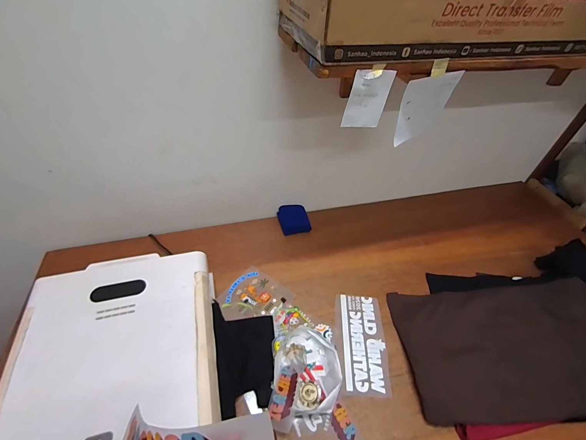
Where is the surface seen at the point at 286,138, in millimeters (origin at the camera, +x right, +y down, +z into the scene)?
(-23, -281, 997)

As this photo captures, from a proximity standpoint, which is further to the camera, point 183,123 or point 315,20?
point 183,123

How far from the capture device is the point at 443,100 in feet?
1.929

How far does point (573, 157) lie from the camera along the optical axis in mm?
1275

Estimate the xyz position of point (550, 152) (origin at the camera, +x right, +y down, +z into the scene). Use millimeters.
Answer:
(1160, -305, 1296)

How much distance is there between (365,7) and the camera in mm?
419

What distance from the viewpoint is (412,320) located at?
0.873m

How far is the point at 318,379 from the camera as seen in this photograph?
73.9 centimetres

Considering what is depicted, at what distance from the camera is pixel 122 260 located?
75.6 centimetres

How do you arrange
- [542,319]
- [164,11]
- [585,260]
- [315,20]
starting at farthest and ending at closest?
[585,260], [542,319], [164,11], [315,20]

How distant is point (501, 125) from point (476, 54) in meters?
0.747

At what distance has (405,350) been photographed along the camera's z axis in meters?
0.813

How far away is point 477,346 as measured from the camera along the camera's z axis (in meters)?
0.781

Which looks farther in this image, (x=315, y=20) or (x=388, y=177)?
(x=388, y=177)

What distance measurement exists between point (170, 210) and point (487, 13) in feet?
3.263

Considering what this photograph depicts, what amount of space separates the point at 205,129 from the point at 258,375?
0.715m

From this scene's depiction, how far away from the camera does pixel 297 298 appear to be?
2.957 feet

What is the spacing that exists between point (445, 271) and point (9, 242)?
178.1 cm

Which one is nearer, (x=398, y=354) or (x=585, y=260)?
(x=398, y=354)

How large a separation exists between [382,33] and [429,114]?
0.225m

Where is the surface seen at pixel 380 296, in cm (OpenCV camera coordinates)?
(28.3, 24.7, 92.8)

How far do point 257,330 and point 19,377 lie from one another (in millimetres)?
506

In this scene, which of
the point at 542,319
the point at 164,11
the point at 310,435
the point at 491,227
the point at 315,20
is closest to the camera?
the point at 315,20
